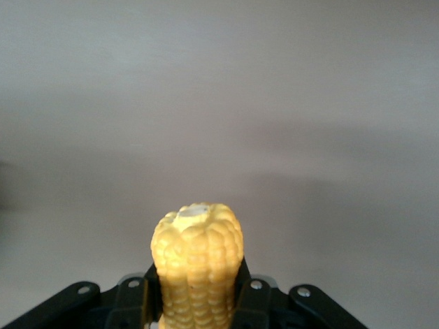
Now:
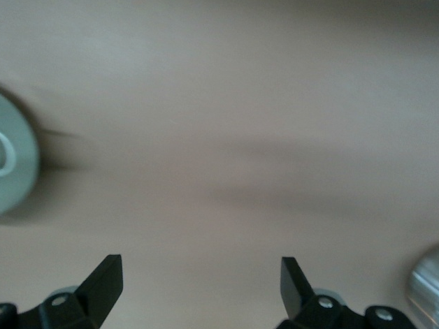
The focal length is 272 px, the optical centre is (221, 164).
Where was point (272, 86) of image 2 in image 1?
[283, 86]
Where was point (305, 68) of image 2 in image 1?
[341, 54]
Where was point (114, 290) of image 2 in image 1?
on the gripper
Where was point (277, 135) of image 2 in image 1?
[292, 166]
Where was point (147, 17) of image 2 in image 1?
out of view
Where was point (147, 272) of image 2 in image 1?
out of view
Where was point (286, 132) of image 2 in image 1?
[307, 161]
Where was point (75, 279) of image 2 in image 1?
out of view
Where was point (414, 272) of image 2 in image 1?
out of view
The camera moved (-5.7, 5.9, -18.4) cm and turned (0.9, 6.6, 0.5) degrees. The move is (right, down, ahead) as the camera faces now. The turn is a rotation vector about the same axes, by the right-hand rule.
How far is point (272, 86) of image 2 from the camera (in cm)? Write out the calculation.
Match in image 1: (283, 86)
Lens distortion: small
Without the rotation = (283, 86) rotated by (-0.9, -6.6, -0.5) degrees = (250, 92)
Disparity in x = 250 - 272 = -22 px
Pixels from centre = 250 - 221 = 29 px
Depth = (focal length * move right - pixels from centre * move ahead) / disparity = (272 * (-5.7) - 29 * (-18.4)) / (-22) = (-1550.4 - (-533.6)) / (-22) = -1016.8 / (-22) = 46.2 cm
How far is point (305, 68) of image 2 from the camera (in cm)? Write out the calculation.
Match in image 1: (341, 54)
Lens distortion: small
Without the rotation = (341, 54) rotated by (-0.9, -6.6, -0.5) degrees = (304, 63)
Disparity in y = 63 - 68 = -5 px, too small to triangulate
Depth ≈ 46.3 cm
